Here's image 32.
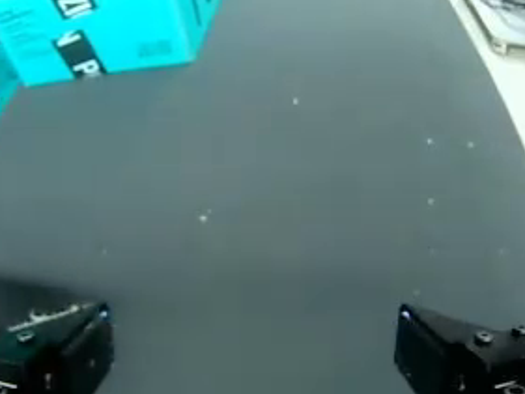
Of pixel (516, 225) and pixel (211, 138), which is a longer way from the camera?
Pixel (211, 138)
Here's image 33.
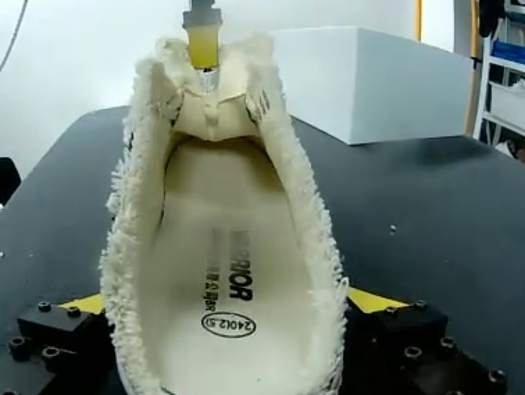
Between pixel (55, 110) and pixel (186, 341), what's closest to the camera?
Pixel (186, 341)
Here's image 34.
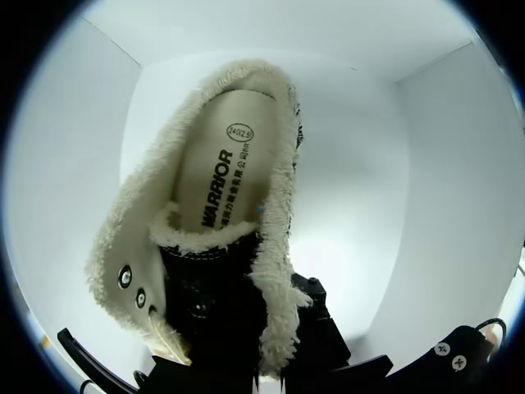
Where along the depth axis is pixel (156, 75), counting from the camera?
4.0 inches
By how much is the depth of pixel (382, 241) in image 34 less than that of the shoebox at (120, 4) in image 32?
10.6 inches
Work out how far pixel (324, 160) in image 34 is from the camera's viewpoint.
4.9 inches
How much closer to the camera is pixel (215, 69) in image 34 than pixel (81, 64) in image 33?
41.3 inches
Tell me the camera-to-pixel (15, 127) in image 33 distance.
45.4 inches
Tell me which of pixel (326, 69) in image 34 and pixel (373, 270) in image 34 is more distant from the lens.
Pixel (373, 270) in image 34
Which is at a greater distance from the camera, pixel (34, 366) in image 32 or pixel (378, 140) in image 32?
Pixel (378, 140) in image 32
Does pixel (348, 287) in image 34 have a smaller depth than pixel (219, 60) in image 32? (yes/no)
Yes
